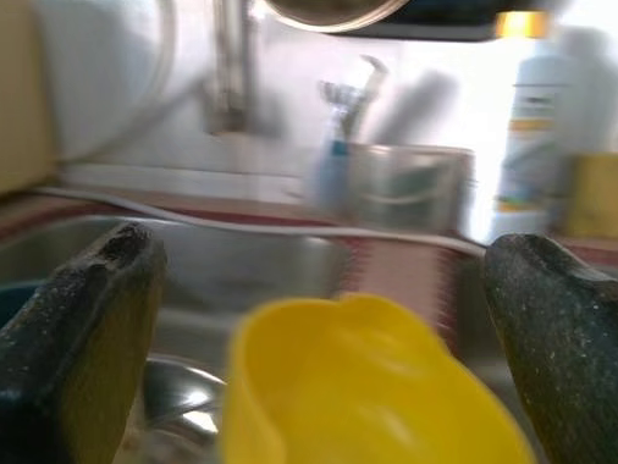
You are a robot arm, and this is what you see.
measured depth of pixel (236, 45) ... 59.5 centimetres
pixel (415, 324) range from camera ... 22.7 centimetres
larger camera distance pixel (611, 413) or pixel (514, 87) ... pixel (514, 87)
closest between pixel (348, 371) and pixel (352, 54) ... pixel (348, 371)
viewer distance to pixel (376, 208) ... 50.7 centimetres
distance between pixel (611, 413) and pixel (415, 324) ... 16.3 centimetres
